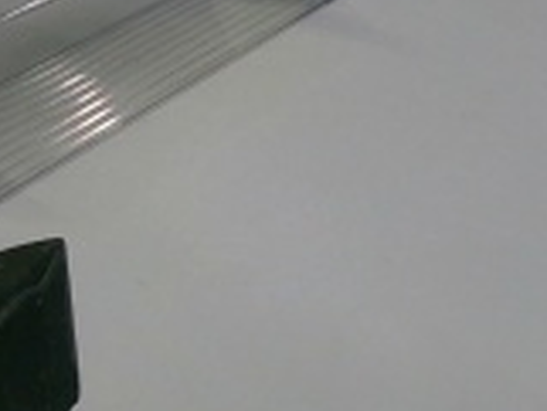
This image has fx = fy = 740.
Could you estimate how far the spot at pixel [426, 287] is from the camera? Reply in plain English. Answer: From where the picture was taken, the spot at pixel [426, 287] is about 9.9 inches away.
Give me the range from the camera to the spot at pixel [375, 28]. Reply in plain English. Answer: The spot at pixel [375, 28] appears at a camera distance of 15.7 inches.
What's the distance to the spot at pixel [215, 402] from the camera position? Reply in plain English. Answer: From the lens, the spot at pixel [215, 402] is about 9.0 inches away.
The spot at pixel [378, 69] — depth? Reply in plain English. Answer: The estimated depth of the spot at pixel [378, 69] from the camera is 14.4 inches.
